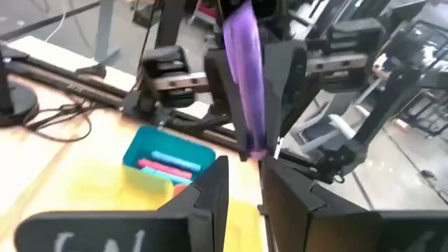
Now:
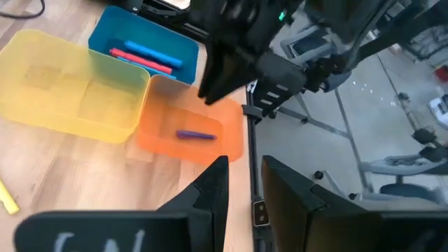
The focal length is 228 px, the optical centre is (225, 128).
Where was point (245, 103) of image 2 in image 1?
[261, 202]
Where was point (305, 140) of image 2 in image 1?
hidden
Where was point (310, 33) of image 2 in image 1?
[317, 121]
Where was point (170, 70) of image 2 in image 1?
[190, 175]
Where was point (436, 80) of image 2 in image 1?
out of view
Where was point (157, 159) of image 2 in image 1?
out of view
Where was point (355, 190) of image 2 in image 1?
out of view
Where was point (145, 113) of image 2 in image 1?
hidden
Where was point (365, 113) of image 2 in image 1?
[389, 194]
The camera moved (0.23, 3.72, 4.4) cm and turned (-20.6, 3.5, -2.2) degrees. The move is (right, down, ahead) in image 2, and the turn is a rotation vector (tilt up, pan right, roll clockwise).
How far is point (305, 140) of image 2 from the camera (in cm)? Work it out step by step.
Same point in image 1: hidden, so can't triangulate
Depth ≈ 199.7 cm
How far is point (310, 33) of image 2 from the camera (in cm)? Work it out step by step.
Same point in image 1: (317, 121)
Lens distortion: small
Without the rotation = (317, 121) rotated by (20.6, -3.5, 2.2) degrees = (309, 39)
Disparity in y = 39 - 33 = 6 px, too small to triangulate
Depth ≈ 156.9 cm
